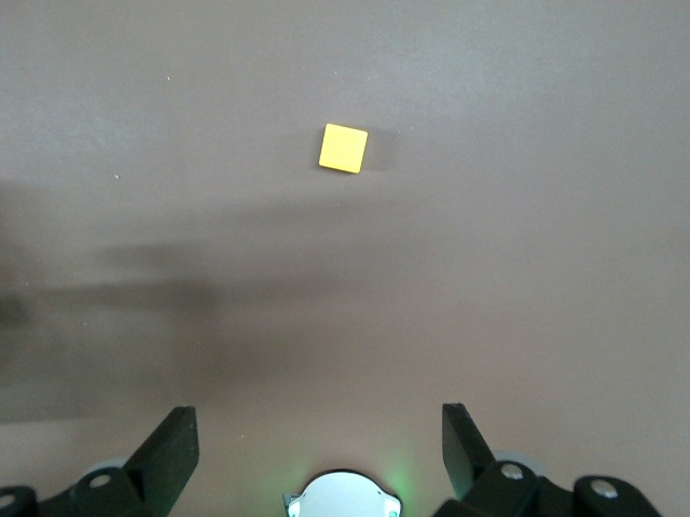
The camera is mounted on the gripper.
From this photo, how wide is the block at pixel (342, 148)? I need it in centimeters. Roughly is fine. 5
